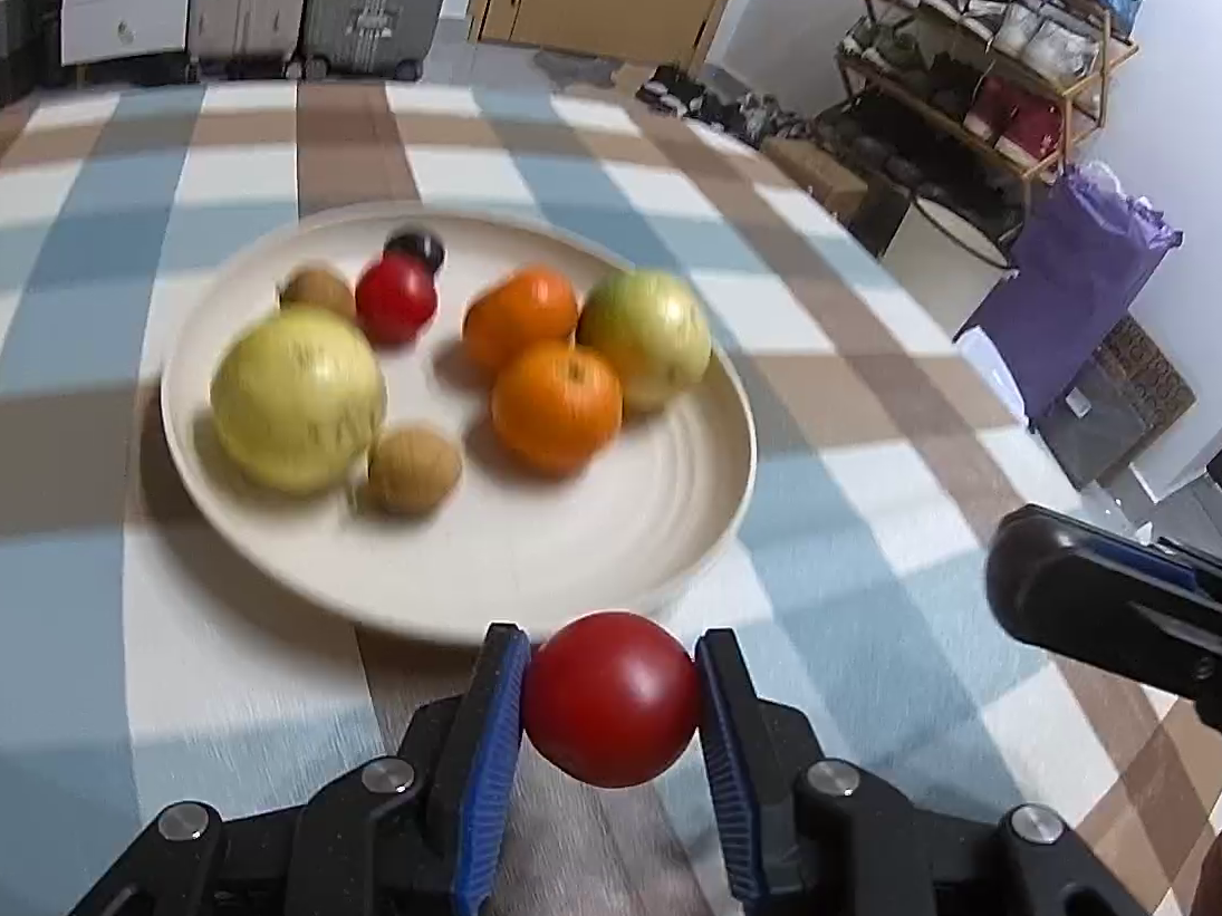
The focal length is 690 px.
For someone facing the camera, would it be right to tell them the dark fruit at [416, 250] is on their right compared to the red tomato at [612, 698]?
yes
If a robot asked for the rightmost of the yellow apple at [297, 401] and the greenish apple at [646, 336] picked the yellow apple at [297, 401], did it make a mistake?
yes
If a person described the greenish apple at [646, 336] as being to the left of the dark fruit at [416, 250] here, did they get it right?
no
